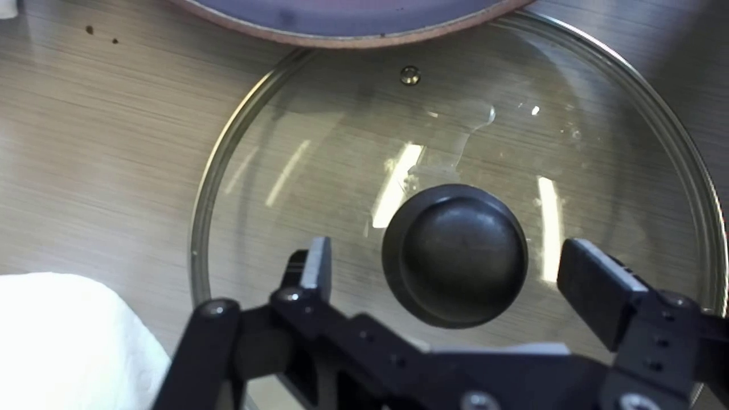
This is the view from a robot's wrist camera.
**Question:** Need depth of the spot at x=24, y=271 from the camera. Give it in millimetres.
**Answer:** That's 284 mm.

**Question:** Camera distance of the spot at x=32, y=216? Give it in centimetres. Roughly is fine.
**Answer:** About 27 cm from the camera.

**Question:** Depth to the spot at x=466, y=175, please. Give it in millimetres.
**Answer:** 229 mm or so.

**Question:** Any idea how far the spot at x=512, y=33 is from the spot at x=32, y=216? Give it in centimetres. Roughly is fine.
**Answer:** I get 31 cm.

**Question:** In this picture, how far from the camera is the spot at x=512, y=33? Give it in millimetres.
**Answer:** Its depth is about 209 mm.

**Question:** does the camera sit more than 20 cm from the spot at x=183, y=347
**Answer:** no

